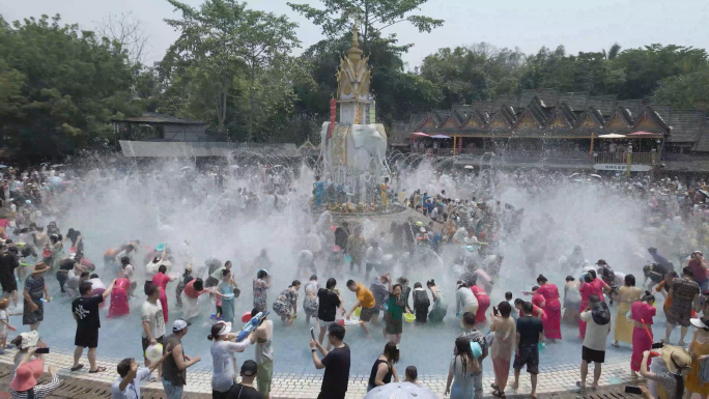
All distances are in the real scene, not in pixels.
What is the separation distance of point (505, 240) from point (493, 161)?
2332cm

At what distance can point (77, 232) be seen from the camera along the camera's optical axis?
42.9 feet

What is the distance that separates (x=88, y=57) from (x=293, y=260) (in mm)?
28313

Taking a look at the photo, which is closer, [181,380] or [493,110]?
[181,380]

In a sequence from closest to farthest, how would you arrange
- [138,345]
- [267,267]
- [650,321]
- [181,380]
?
[181,380]
[650,321]
[138,345]
[267,267]

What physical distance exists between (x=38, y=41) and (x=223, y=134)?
14614 mm

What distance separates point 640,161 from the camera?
3259 cm

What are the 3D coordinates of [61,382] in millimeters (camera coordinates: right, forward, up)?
(-4180, 6910, -2619)

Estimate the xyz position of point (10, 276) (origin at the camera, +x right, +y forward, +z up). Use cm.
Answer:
(-645, 909, -144)

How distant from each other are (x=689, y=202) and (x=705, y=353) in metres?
19.2

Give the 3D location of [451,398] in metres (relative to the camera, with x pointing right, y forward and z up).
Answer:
(1.15, 5.74, -2.36)

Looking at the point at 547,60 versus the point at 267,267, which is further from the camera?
the point at 547,60

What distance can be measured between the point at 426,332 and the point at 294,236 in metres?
6.69

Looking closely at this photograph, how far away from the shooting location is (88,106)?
1243 inches

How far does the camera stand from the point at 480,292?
9125mm

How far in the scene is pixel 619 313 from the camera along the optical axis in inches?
328

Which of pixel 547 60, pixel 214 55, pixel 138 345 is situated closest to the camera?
pixel 138 345

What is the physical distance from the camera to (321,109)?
48.8m

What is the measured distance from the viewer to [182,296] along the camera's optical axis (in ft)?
33.8

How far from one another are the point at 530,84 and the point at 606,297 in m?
52.6

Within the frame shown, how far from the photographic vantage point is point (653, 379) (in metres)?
5.20

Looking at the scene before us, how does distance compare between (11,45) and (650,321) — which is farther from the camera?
(11,45)

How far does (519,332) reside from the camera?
6555mm
